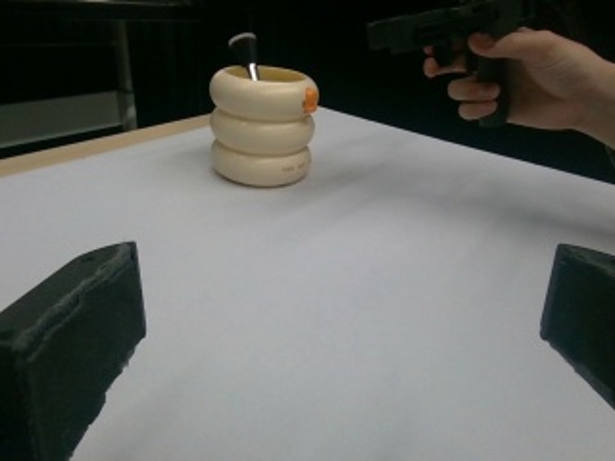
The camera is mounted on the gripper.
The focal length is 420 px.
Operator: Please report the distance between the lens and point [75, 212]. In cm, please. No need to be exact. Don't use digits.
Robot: thirty-three centimetres
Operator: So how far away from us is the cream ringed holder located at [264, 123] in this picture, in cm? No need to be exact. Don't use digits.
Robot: thirty-seven centimetres
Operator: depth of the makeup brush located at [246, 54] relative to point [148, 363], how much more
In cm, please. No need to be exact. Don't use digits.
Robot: twenty centimetres
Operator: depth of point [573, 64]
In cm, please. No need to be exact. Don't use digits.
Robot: thirty-three centimetres
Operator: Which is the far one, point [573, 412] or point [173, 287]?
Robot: point [173, 287]
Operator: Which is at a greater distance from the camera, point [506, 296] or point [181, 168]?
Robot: point [181, 168]
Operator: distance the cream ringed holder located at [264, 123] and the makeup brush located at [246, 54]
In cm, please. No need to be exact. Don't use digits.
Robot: nine centimetres
